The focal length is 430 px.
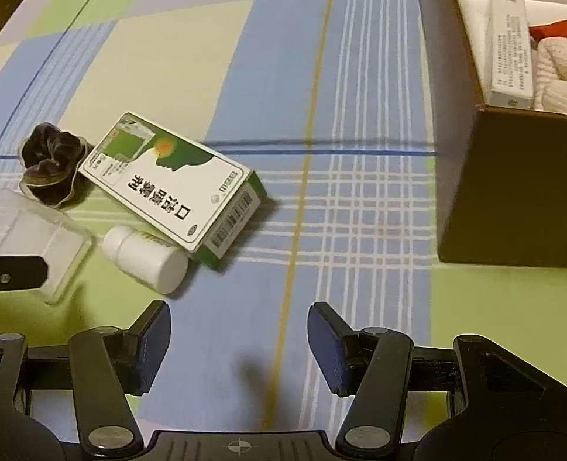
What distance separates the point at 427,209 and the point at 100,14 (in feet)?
1.276

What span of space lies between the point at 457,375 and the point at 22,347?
9.0 centimetres

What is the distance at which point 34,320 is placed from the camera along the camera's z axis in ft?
0.820

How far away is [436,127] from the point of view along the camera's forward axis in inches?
9.75

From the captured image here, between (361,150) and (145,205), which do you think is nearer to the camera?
(145,205)

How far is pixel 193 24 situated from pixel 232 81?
0.094 metres

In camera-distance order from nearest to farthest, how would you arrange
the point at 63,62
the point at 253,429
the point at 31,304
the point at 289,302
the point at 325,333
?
the point at 325,333, the point at 253,429, the point at 289,302, the point at 31,304, the point at 63,62

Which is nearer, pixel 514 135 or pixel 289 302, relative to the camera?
pixel 514 135

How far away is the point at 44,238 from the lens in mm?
280

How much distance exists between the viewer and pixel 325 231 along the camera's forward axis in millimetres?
246

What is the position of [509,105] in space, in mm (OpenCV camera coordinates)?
(134, -70, 224)

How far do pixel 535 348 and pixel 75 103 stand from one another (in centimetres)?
38.3

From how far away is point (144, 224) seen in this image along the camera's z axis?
0.270 metres

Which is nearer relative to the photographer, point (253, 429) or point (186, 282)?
point (253, 429)

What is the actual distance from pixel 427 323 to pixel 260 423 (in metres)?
0.097

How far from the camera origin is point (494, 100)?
225 mm

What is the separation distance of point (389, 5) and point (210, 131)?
0.614ft

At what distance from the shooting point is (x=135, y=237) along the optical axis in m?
0.236

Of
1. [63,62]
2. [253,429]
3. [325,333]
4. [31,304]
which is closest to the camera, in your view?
[325,333]

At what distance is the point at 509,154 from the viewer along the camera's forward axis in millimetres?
138

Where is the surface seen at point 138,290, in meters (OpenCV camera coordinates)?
(-0.086, 0.036, 0.249)

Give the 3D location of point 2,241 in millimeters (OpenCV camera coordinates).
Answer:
(-214, 11, 286)

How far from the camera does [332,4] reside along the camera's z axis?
335 millimetres
